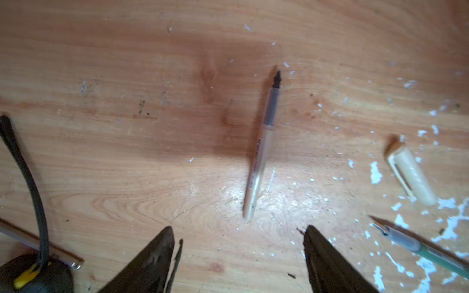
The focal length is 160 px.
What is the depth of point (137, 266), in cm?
6.5
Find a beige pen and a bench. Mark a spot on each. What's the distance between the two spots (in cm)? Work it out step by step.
Beige pen: at (261, 147), depth ≈ 13.5 cm
Bench: at (114, 157), depth ≈ 15.0 cm
Gap across the image ≈ 13.2 cm
Depth gap = 15.0 − 13.5 = 1.5 cm
Total distance = √(gap across the image² + depth gap²) = √(13.2² + 1.5²) = 13.3 cm
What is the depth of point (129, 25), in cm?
13.0
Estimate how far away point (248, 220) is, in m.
0.159
